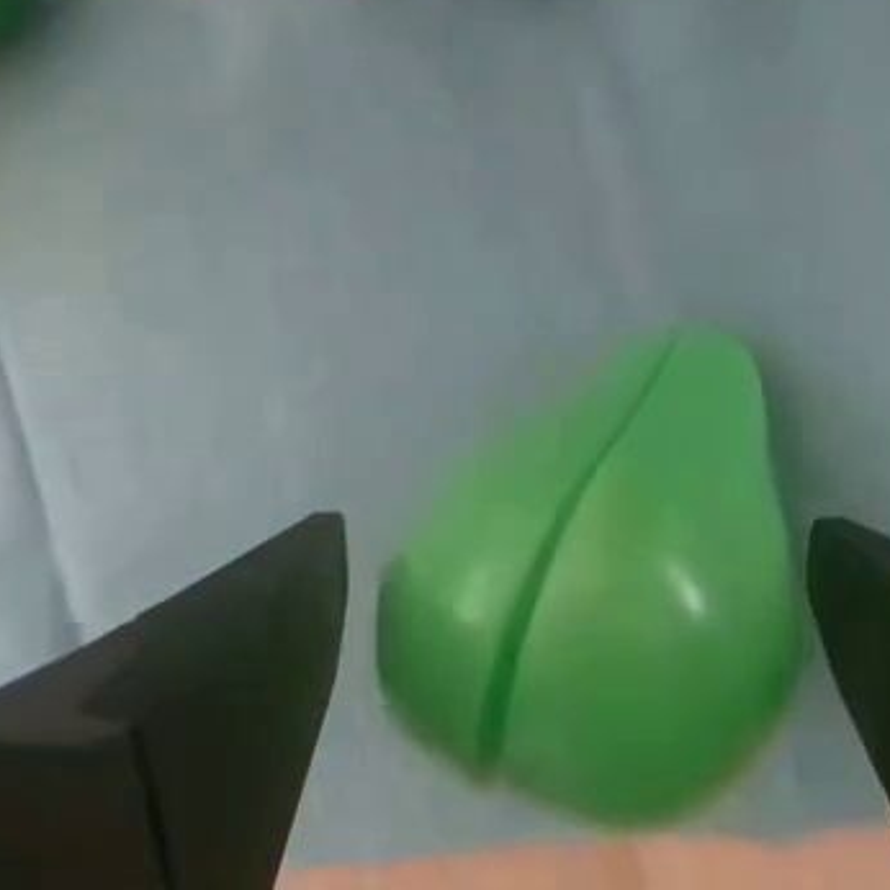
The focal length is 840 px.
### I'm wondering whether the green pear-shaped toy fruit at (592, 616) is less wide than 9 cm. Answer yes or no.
yes

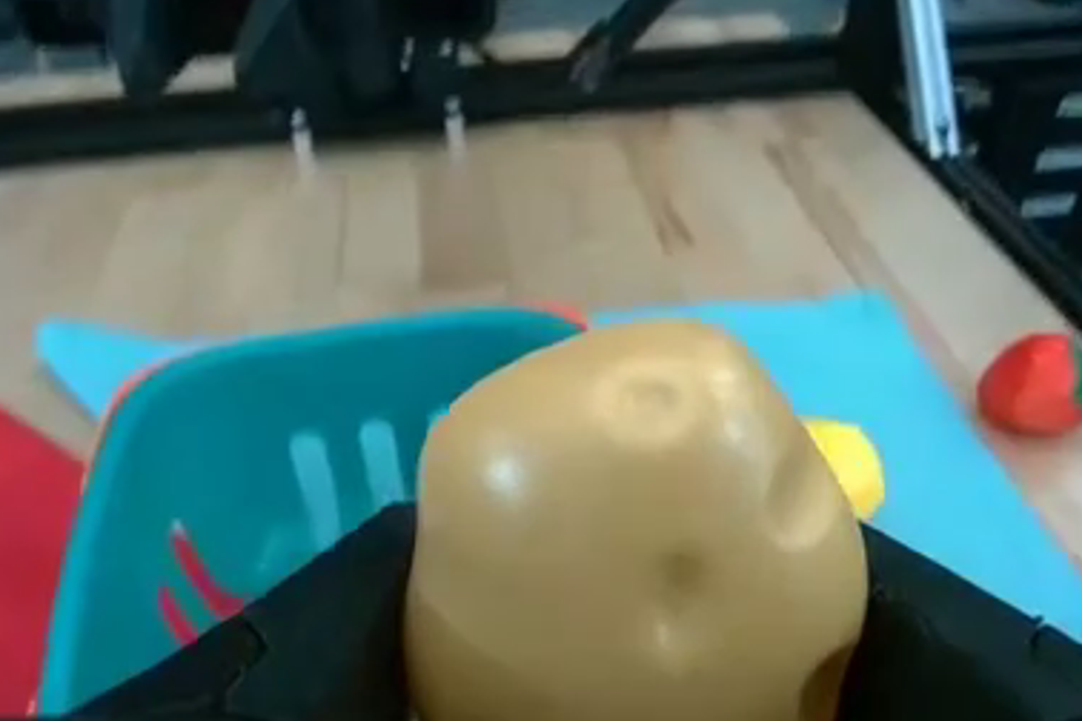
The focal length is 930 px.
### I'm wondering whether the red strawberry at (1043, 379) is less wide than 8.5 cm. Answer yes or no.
yes

